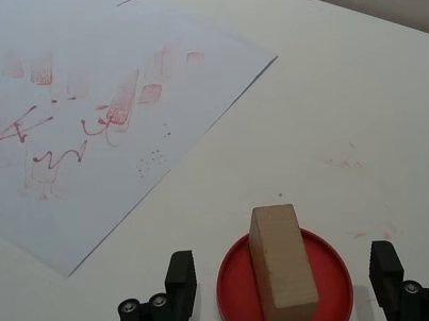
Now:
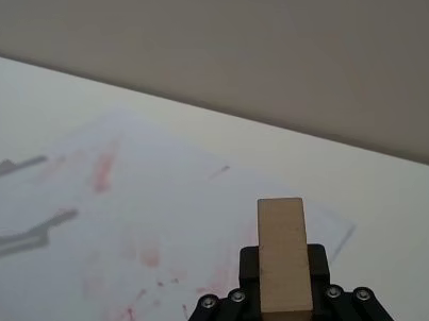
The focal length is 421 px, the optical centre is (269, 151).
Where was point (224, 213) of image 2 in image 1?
[132, 38]
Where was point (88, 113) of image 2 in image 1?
out of view
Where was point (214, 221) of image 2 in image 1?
[120, 45]
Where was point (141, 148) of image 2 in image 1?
out of view
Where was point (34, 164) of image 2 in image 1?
out of view
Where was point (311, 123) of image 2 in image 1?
out of view
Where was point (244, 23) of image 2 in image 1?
out of view
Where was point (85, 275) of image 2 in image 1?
out of view
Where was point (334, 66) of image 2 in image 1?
out of view
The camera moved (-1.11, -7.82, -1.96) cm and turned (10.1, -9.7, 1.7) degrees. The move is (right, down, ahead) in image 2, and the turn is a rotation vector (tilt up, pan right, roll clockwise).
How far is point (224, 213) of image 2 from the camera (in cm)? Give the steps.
Match in image 1: (132, 38)
Lens distortion: small
With the camera's turn undone = (132, 38) rotated by (-10.1, 9.7, -1.7) degrees = (208, 120)
Shift in y = 120 - 213 = -93 px
Pixels from centre = 120 - 151 = -31 px
Depth = (focal length × move down - pixels from centre × move ahead) / shift = (421 × (-7.82) - (-31) × (-1.96)) / (-93) = (-3292.22 - 60.76) / (-93) = -3352.98 / (-93) = 36.1 cm
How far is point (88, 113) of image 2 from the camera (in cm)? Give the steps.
Match in image 1: out of view, so can't triangulate
Depth ≈ 45.8 cm
